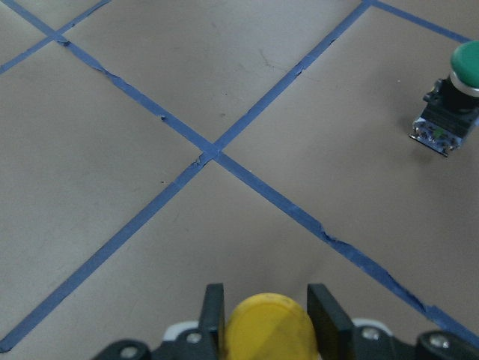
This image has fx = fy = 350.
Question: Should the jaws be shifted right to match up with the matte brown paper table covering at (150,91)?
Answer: no

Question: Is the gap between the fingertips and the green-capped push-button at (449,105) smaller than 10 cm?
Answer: no

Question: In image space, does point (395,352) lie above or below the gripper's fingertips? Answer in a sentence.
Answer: In the photo, point (395,352) is below the gripper's fingertips.

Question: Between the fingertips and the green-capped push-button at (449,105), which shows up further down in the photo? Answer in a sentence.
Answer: The fingertips are further down in the photo.

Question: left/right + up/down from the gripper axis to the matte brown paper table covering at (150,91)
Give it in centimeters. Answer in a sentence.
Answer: Aligning the claw with the matte brown paper table covering at (150,91) in the gripper's frame takes 9.7 cm left and 12.1 cm up.

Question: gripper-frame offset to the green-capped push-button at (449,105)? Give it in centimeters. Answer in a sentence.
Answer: The TCP reaches the green-capped push-button at (449,105) after a tool-frame translation of 13.0 cm right, 9.9 cm up and 8.8 cm forward.

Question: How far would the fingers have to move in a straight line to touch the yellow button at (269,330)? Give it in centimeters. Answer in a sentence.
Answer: The yellow button at (269,330) lies roughly 2.1 cm from the fingertips.

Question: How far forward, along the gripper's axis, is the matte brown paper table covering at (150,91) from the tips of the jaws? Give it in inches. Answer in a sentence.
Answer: Projected onto the approach axis, the distance from the fingertips to the matte brown paper table covering at (150,91) comes to 7.0 in.

